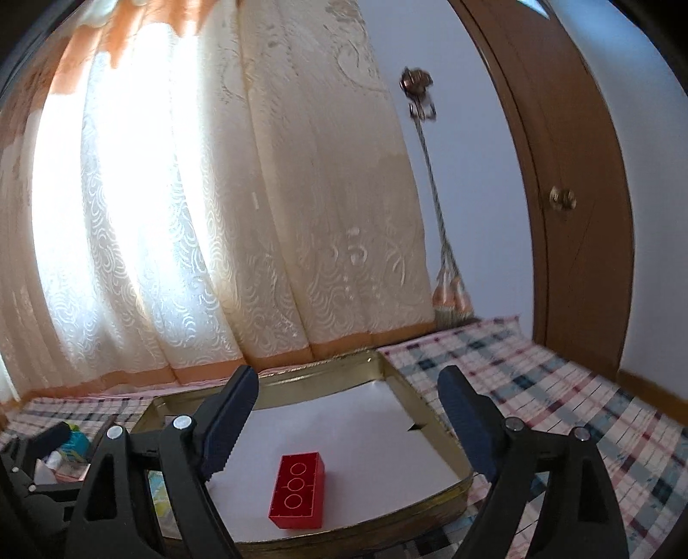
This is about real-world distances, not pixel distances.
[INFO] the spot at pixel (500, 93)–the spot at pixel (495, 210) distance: 0.325 m.
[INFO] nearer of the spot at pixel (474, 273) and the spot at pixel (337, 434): The spot at pixel (337, 434).
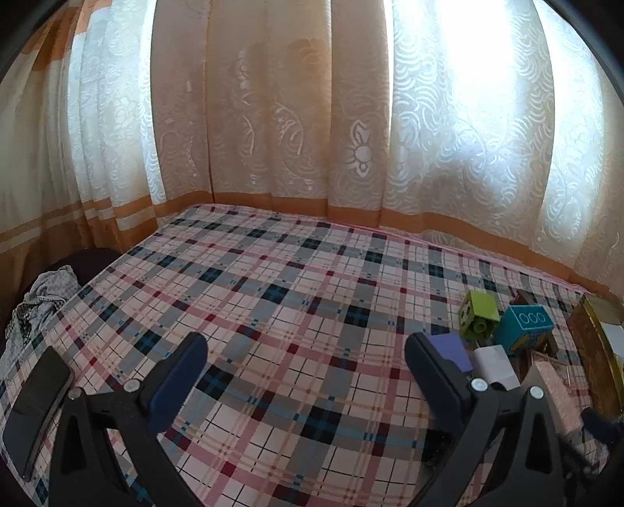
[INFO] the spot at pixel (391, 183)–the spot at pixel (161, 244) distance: 0.351 m.
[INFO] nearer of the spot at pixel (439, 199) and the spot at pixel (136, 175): The spot at pixel (439, 199).
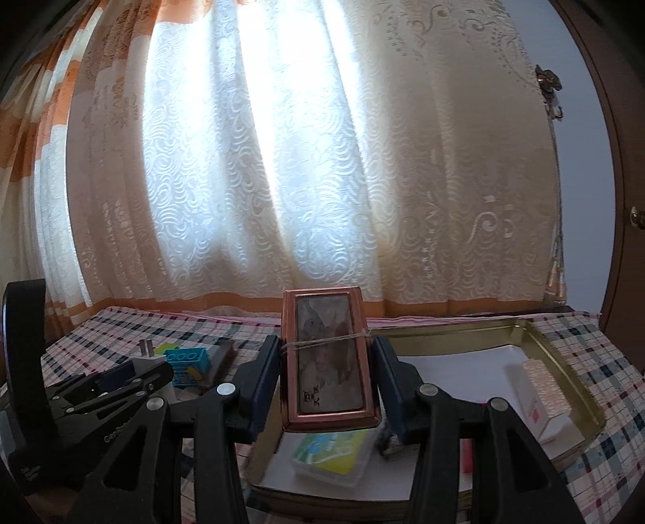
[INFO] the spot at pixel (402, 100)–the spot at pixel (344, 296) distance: 0.306 m.
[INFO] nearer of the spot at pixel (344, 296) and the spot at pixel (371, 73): The spot at pixel (344, 296).
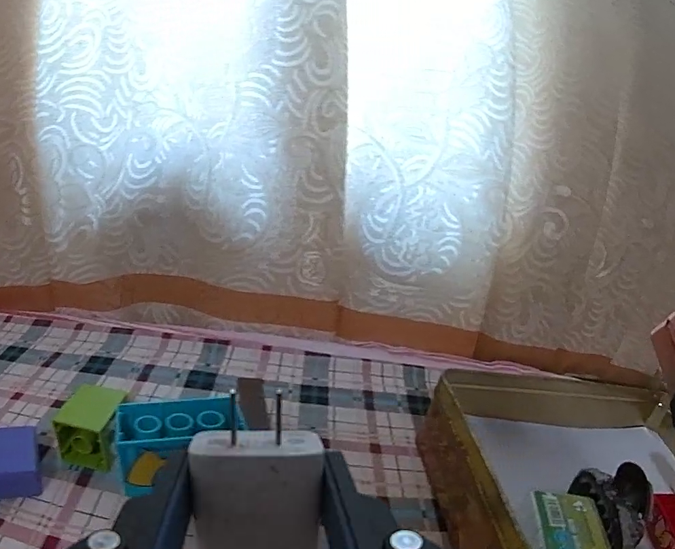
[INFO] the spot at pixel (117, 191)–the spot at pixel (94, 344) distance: 0.139 m.
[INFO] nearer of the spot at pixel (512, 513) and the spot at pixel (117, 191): The spot at pixel (512, 513).
